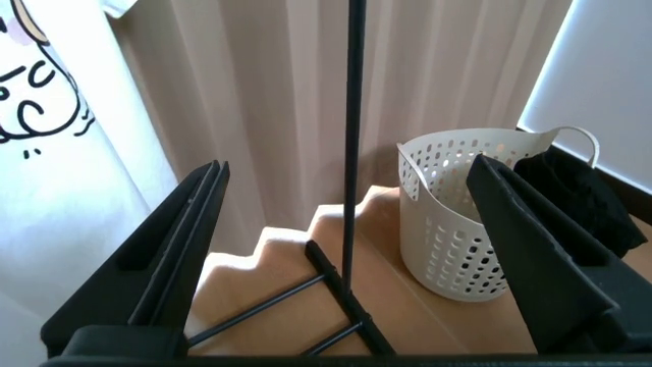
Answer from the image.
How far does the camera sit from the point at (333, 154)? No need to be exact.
Roughly 39 in from the viewpoint.

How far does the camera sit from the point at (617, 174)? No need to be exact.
Roughly 44 in from the viewpoint.

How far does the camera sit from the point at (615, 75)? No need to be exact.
Roughly 41 in from the viewpoint.

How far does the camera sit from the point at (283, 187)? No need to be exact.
Roughly 36 in from the viewpoint.

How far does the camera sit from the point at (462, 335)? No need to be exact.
Roughly 32 in from the viewpoint.

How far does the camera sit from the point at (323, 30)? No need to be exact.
Roughly 30 in from the viewpoint.

